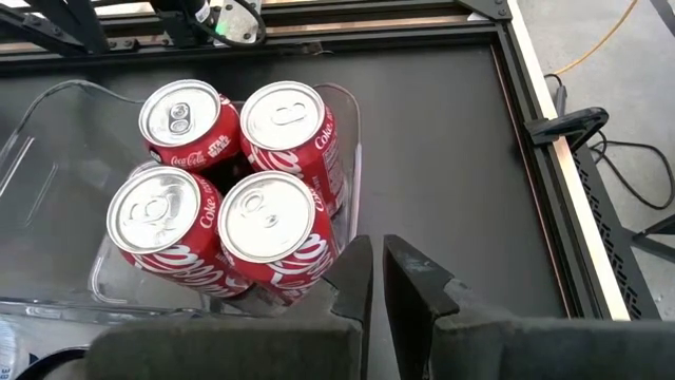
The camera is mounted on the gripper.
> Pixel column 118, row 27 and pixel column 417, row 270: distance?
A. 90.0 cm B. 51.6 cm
B. 51.6 cm
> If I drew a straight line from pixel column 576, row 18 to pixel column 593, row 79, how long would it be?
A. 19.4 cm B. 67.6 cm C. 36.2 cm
C. 36.2 cm
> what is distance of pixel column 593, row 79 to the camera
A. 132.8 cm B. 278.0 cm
A. 132.8 cm
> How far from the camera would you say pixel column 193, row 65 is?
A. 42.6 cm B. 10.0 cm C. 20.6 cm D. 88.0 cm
A. 42.6 cm
